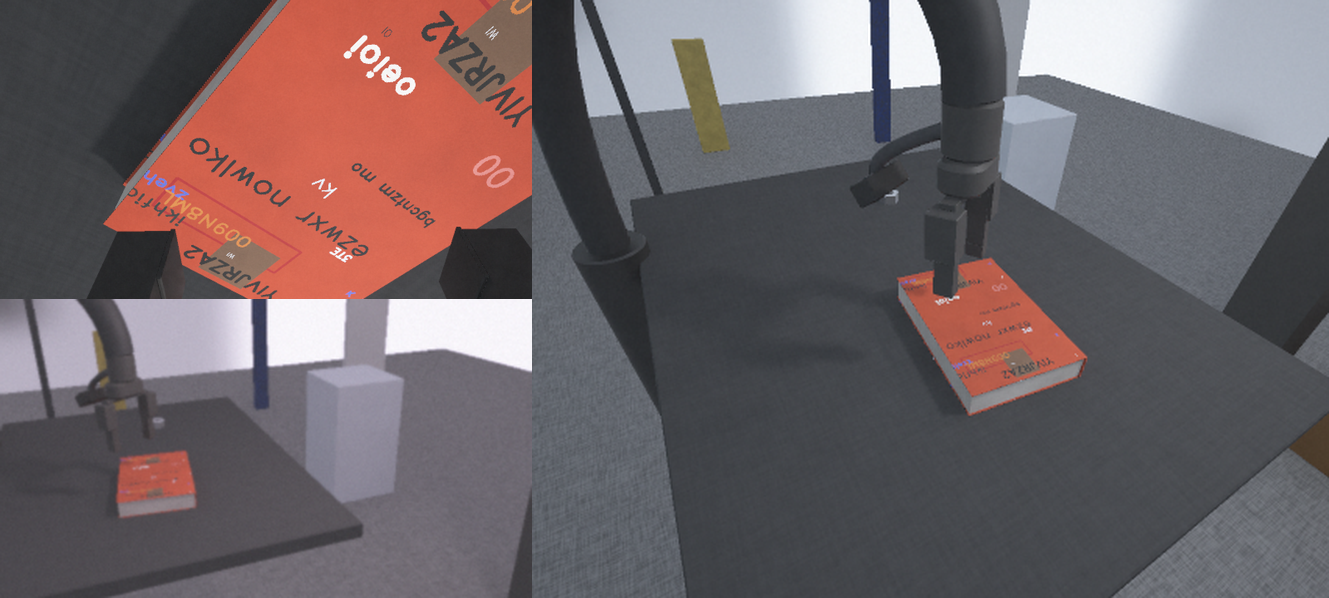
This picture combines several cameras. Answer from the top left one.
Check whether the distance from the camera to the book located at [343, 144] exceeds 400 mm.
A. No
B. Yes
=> A
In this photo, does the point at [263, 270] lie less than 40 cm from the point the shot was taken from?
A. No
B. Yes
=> B
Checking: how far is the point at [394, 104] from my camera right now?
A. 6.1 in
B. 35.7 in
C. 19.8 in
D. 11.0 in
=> A
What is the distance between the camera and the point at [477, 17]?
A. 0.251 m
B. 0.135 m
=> B
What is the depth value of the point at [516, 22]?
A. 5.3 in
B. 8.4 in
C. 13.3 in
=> A
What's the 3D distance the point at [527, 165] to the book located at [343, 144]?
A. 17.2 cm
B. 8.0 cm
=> B
